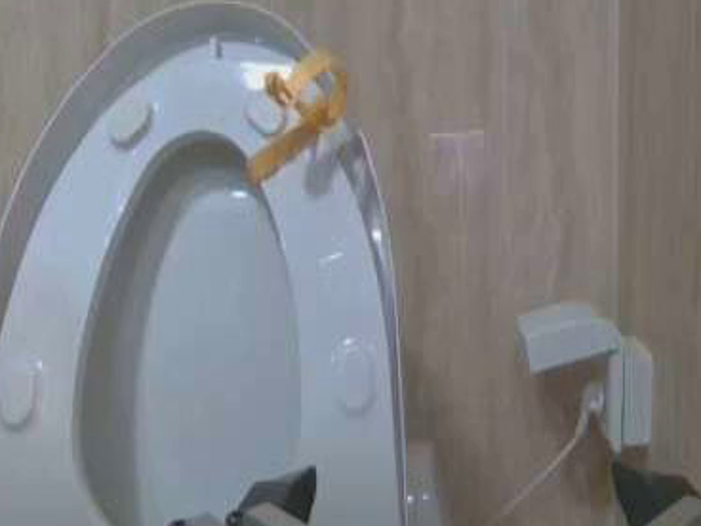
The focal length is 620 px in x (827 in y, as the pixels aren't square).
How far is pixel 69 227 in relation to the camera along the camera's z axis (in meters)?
0.63

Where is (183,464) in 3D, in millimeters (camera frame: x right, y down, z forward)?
(-162, 150, 632)

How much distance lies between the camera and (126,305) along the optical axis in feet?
2.08

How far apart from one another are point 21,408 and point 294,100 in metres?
0.32

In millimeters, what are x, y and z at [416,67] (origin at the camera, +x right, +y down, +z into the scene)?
(95, -208, 884)

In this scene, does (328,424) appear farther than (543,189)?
No

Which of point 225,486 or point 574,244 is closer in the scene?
point 225,486

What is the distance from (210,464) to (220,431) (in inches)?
1.01

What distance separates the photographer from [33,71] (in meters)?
0.94

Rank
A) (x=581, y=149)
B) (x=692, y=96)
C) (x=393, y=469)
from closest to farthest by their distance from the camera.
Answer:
(x=393, y=469) → (x=692, y=96) → (x=581, y=149)

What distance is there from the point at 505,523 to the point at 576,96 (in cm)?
48.7

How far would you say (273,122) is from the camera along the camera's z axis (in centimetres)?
60.5

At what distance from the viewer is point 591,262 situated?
2.857 ft

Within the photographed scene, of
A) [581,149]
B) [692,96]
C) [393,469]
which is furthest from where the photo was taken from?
[581,149]

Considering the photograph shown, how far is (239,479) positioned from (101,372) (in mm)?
149

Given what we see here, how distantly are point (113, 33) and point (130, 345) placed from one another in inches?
16.91

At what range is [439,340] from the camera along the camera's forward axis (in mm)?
909

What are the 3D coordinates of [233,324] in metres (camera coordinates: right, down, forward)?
(-0.114, 0.047, 0.633)

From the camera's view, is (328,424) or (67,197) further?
(67,197)

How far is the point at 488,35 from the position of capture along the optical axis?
86.7cm

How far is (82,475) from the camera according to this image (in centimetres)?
59.3

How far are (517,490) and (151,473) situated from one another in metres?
0.53

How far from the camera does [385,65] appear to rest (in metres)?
0.89
